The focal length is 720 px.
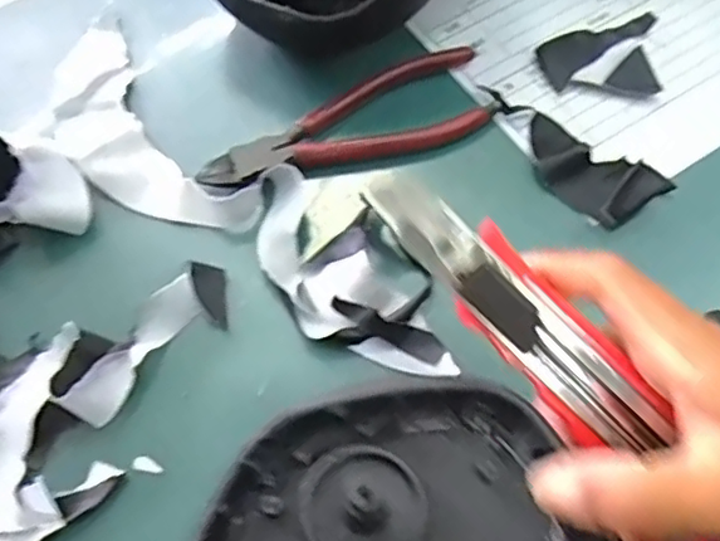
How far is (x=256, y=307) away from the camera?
32.6 cm

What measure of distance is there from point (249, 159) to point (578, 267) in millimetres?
180

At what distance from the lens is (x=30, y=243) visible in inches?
13.67

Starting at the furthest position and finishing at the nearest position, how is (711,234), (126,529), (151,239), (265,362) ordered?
1. (711,234)
2. (151,239)
3. (265,362)
4. (126,529)

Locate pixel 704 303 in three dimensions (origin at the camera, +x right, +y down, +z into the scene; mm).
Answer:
(188, 18, 387)

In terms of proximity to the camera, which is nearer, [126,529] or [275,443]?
[275,443]

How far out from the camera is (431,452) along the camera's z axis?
0.244 meters

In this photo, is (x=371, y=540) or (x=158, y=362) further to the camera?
(x=158, y=362)

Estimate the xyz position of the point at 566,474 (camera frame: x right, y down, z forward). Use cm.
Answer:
(6.3, 6.2, 21.7)

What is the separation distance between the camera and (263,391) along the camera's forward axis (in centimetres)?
31.0

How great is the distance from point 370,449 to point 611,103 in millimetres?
233

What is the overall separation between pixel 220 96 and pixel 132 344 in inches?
6.12

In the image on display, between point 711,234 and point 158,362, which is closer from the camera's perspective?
point 158,362

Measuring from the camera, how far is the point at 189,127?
0.387m

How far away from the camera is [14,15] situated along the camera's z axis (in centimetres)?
42.2

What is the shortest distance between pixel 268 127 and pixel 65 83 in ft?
0.357

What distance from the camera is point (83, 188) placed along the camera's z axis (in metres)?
0.347

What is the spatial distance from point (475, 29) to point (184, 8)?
0.548 ft

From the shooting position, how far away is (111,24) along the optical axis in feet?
1.345

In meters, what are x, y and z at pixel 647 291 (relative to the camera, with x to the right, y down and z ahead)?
(0.092, 0.007, 0.227)

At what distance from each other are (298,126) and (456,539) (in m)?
0.214

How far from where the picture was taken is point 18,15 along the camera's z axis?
42.1cm

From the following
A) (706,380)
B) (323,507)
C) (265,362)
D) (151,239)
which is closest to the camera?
(706,380)
